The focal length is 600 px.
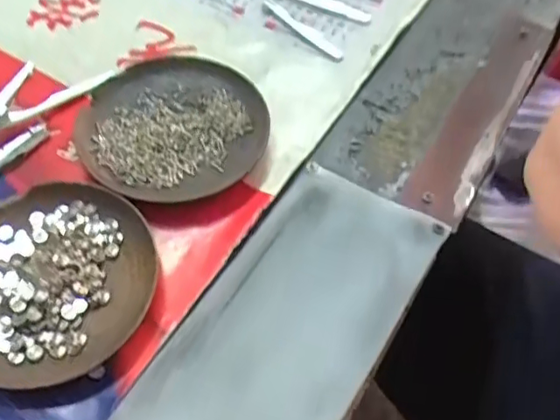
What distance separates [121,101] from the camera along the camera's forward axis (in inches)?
15.52

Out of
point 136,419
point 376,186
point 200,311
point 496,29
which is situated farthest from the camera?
point 496,29

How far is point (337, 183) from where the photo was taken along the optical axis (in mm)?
361

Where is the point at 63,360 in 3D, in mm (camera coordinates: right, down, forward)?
(-109, 76, 300)

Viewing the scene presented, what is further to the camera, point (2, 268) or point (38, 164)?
point (38, 164)

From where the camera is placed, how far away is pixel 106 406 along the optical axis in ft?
0.950

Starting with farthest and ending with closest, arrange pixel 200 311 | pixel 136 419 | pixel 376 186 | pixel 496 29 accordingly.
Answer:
pixel 496 29 > pixel 376 186 > pixel 200 311 > pixel 136 419

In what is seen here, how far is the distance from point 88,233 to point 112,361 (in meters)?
0.076

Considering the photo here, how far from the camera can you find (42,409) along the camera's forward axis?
11.36 inches

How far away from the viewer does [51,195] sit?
0.348 metres

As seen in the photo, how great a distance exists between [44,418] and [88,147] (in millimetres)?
160

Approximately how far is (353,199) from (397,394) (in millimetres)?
187

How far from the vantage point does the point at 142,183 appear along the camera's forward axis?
355mm

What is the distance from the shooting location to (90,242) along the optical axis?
33.3 cm

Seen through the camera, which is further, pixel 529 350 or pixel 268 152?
pixel 529 350

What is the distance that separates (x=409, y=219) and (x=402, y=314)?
0.059m

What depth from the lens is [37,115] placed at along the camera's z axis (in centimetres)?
39.2

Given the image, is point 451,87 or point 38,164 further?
point 451,87

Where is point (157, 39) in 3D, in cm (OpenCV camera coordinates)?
(-9.2, -12.9, 45.1)

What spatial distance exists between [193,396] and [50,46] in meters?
0.284

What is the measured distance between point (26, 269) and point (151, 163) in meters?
0.096

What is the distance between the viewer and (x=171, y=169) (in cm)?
36.4

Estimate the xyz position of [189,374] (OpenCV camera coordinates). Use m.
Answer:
(-0.045, 0.082, 0.298)
